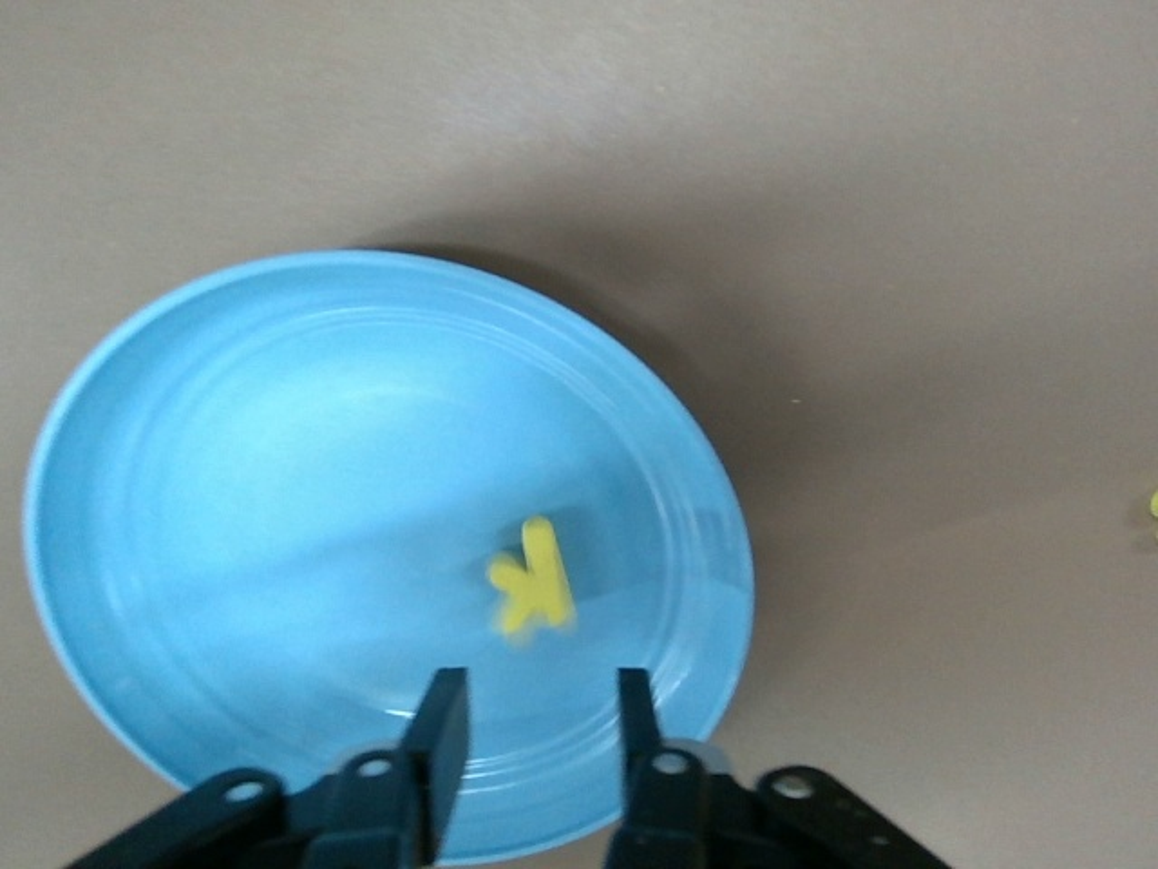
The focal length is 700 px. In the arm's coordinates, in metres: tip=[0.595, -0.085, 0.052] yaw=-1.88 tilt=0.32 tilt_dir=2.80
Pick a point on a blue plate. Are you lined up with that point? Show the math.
Blue plate: pixel (286, 469)
Where the gripper would land: (550, 589)
Gap right in the image: about -0.074 m
Gap up in the image: about 0.037 m
Image right, in the arm's axes = (cos(yaw), sin(yaw)) = (cos(-1.88), sin(-1.88)) = (-0.304, -0.953)
Image up, in the arm's axes = (-sin(yaw), cos(yaw)) = (0.953, -0.304)
Move = gap right * image right + gap up * image up = -0.074 * (-0.304, -0.953) + 0.037 * (0.953, -0.304) = (0.058, 0.059) m
Goal = tip + move = (0.595, -0.085) + (0.058, 0.059) = (0.653, -0.026) m
Length of the move = sqrt(0.058^2 + 0.059^2) = 0.083 m
Lined up (within 0.02 m)? 0.083 >= 0.02, so no
